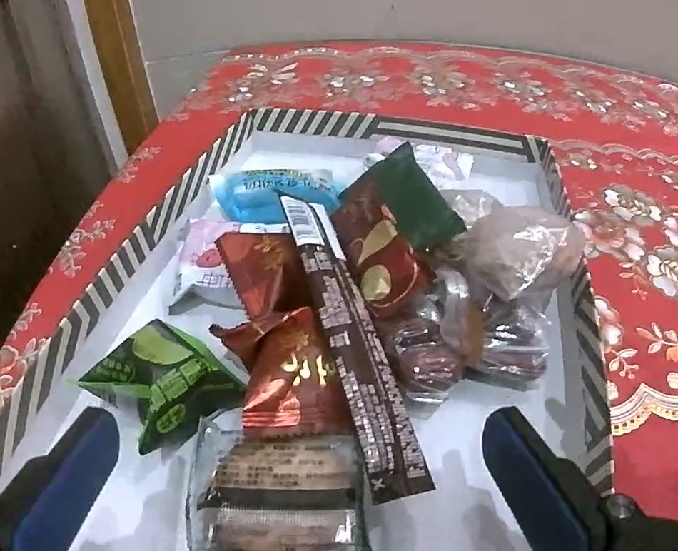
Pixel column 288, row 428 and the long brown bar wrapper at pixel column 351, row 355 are 3.3 cm apart.
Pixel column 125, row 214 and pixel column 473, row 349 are 24.8 cm apart.
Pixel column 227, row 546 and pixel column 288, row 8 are 67.5 cm apart.
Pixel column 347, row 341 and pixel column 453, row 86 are 39.9 cm apart.
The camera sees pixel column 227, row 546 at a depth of 11.6 cm.
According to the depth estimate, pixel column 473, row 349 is 16.4 cm from the camera.
